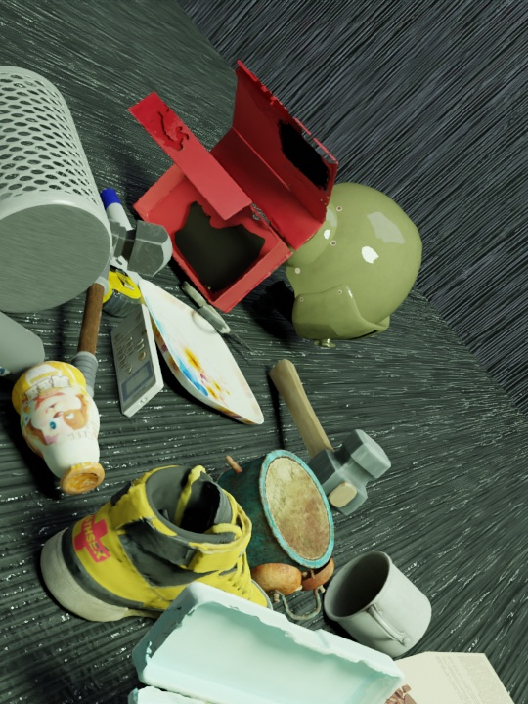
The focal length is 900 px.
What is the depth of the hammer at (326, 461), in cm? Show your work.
Edges: (269, 370), (378, 478)
Real span across the view ≈ 18.8 cm
Span in the image = √((378 - 269)² + (478 - 370)²) = 153 px
Distance = focal length · real span / span in the image = 900 · 18.8 / 153 = 110.6 cm
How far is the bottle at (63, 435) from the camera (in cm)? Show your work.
Edges: (37, 364), (87, 491)
Real span across the view ≈ 10.9 cm
Span in the image = √((87 - 37)² + (491 - 364)²) = 136 px
Distance = focal length · real span / span in the image = 900 · 10.9 / 136 = 72.1 cm
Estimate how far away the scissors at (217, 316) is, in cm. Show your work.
Edges: (180, 284), (250, 354)
Real span across the view ≈ 13.3 cm
Span in the image = √((250 - 180)² + (354 - 284)²) = 99 px
Distance = focal length · real span / span in the image = 900 · 13.3 / 99 = 120.9 cm
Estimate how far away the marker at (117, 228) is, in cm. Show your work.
Edges: (111, 188), (127, 261)
Real span across the view ≈ 10.0 cm
Span in the image = √((127 - 111)² + (261 - 188)²) = 75 px
Distance = focal length · real span / span in the image = 900 · 10.0 / 75 = 120.0 cm
